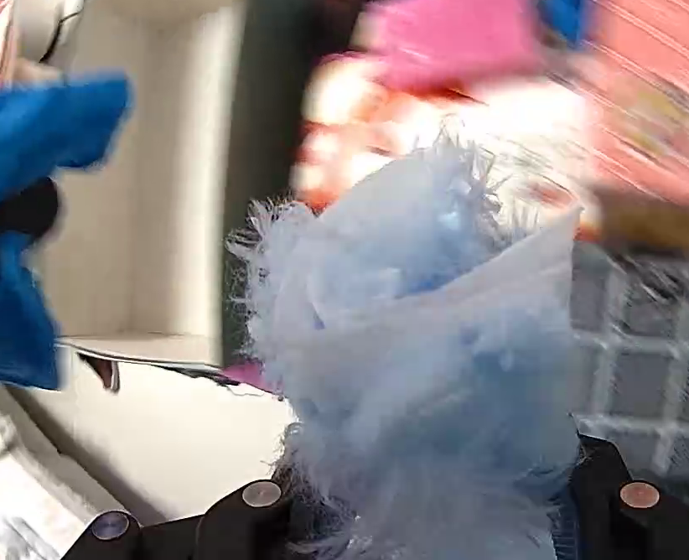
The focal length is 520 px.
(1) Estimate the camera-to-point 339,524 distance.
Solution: 8.0 cm
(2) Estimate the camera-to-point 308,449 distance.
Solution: 8.2 cm
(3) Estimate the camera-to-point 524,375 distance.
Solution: 7.4 cm
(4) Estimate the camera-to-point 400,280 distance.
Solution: 8.1 cm
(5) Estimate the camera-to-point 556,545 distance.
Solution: 7.6 cm
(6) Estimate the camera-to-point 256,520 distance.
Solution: 7.4 cm
